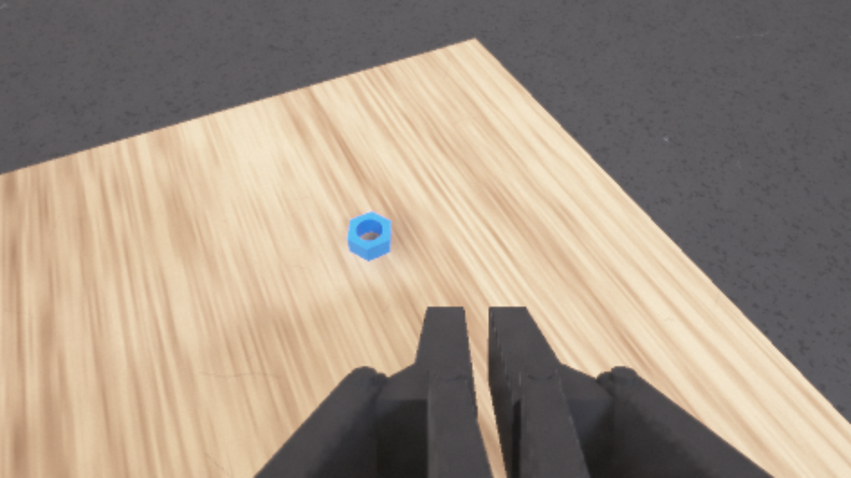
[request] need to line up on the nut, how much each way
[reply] That's 3.7cm left and 1.3cm up.
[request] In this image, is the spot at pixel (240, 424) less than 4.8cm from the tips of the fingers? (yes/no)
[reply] No.
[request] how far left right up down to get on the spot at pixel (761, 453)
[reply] Adjust 9.0cm right and 4.5cm down.
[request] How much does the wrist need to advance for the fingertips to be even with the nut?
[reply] The nut: 8.0cm.
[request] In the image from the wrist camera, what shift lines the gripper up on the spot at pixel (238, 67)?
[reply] Just 11.6cm left and 8.1cm up.
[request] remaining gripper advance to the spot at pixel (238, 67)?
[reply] Still 16.5cm.
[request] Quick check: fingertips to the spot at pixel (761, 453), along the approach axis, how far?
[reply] 2.2cm along the approach axis.
